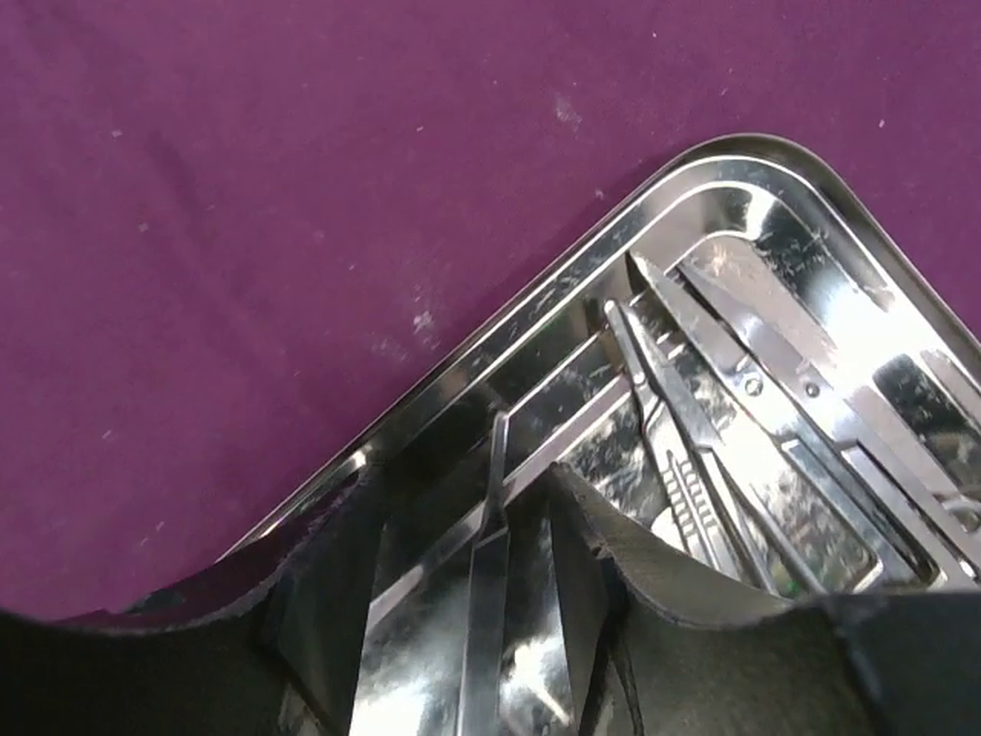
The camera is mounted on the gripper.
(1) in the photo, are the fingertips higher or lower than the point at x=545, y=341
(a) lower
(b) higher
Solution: a
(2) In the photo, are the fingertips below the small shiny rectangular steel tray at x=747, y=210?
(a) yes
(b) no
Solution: a
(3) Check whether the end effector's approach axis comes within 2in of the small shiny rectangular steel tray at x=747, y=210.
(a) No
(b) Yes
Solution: a
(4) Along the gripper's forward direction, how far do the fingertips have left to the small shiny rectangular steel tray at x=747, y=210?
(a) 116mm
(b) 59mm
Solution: b
